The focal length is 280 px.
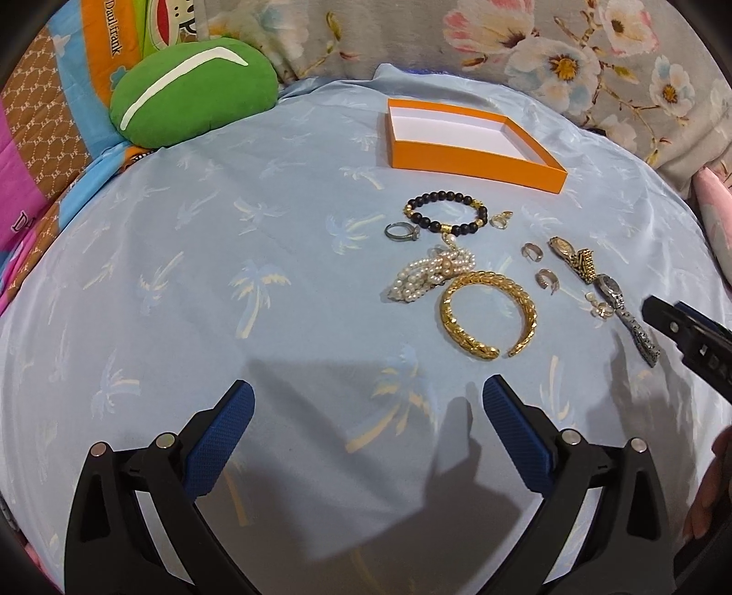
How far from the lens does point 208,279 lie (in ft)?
0.541

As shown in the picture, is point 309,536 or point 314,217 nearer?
point 309,536

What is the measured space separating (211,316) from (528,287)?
20.2cm

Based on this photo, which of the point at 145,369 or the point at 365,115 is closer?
the point at 145,369

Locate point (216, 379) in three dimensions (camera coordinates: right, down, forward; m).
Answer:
(-0.076, 0.042, 0.124)

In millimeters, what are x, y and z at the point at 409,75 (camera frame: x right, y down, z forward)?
(82, -416, 404)

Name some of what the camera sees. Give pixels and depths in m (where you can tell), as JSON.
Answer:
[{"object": "gold bangle", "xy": [457, 320]}, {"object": "empty orange box", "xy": [471, 153], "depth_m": 0.240}, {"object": "silver ring", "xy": [395, 231]}, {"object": "pearl strand", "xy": [421, 274]}, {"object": "green cushion", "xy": [192, 92], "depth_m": 0.331}, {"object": "black bead bracelet", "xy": [438, 196]}]

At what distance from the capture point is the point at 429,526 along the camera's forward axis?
3.37 inches

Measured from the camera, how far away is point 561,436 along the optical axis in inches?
2.44

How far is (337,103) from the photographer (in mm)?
408

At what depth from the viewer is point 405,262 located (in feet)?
0.580

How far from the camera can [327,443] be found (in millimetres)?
109

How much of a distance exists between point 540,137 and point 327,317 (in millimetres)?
488

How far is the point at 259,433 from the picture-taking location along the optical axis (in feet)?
0.360

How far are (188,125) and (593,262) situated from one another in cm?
60.8

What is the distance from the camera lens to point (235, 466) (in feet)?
0.323

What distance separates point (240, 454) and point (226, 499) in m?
0.024

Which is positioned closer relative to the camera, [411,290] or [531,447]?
[531,447]
